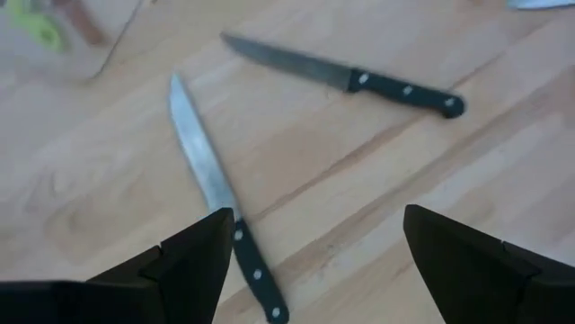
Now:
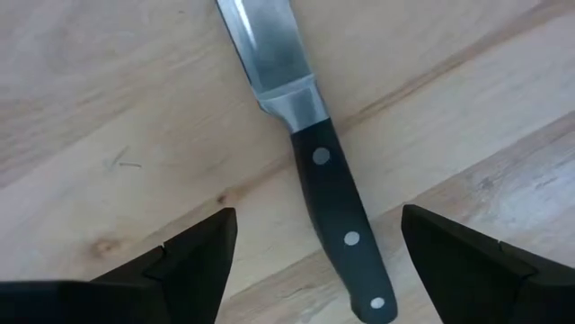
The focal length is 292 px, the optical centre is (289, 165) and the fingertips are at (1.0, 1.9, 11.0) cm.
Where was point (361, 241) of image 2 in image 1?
[262, 276]
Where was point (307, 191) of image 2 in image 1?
[235, 252]
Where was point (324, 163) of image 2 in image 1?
[240, 239]
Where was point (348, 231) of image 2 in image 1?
[255, 269]
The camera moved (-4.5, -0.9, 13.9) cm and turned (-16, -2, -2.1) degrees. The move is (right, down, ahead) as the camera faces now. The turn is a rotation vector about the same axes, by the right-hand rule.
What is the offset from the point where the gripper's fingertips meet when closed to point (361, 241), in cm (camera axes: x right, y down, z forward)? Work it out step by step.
Match in image 1: (262, 276)
Lens distortion: small
With the camera's turn undone = (262, 276) rotated by (16, 2, 2.1) degrees = (271, 189)
Shift in x = 271 − 361 = -90 px
Pixels from centre = 271 − 289 = -18 px
Depth = (focal length × move right − pixels from centre × move ahead) / shift = (292 × (-4.5) − (-18) × 13.9) / (-90) = (-1314 − (-250.2)) / (-90) = -1063.8 / (-90) = 11.8 cm
Right of the camera = (x − centre x) × depth / focal length = (361 − 289) × 11.8 / 292 = 2.9 cm
Down from the camera = (y − centre y) × depth / focal length = (241 − 165) × 11.8 / 292 = 3.1 cm
Offset = (right, down, depth) − fingertips = (2.9, 3.1, 11.8) − (1.0, 1.9, 11.0) = (1.9, 1.2, 0.8) cm
Would closing now pinch that exact spot? maybe
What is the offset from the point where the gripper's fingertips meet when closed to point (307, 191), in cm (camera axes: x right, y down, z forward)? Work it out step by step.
Match in image 1: (235, 252)
Lens distortion: small
With the camera's turn undone = (235, 252) rotated by (16, 2, 2.1) degrees = (246, 166)
Shift in x = 246 − 307 = -61 px
Pixels from centre = 246 − 289 = -43 px
Depth = (focal length × move right − pixels from centre × move ahead) / shift = (292 × (-4.5) − (-43) × 13.9) / (-61) = (-1314 − (-597.7)) / (-61) = -716.3 / (-61) = 11.7 cm
Right of the camera = (x − centre x) × depth / focal length = (307 − 289) × 11.7 / 292 = 0.7 cm
Down from the camera = (y − centre y) × depth / focal length = (191 − 165) × 11.7 / 292 = 1.0 cm
Offset = (right, down, depth) − fingertips = (0.7, 1.0, 11.7) − (1.0, 1.9, 11.0) = (-0.3, -0.9, 0.7) cm
Would closing now pinch that exact spot? maybe
